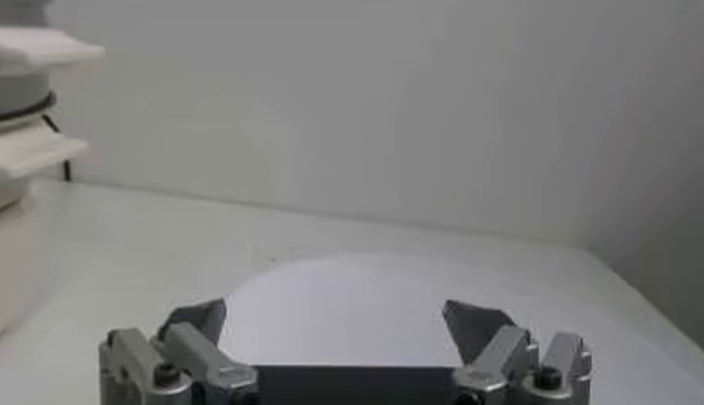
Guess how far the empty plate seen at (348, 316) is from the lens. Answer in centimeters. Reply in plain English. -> The range from the camera to the empty plate seen at (348, 316) is 45.0 cm.
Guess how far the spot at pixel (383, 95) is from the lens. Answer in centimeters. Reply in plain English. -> Seen from the camera, the spot at pixel (383, 95) lies at a depth of 64.8 cm.
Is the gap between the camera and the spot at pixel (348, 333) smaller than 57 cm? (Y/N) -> Y
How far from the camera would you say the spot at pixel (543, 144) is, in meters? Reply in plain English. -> Seen from the camera, the spot at pixel (543, 144) lies at a depth of 0.669 m.
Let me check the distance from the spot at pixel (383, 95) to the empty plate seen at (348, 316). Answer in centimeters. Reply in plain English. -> The distance from the spot at pixel (383, 95) to the empty plate seen at (348, 316) is 29.0 cm.
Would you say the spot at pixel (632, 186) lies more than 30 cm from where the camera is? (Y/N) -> Y
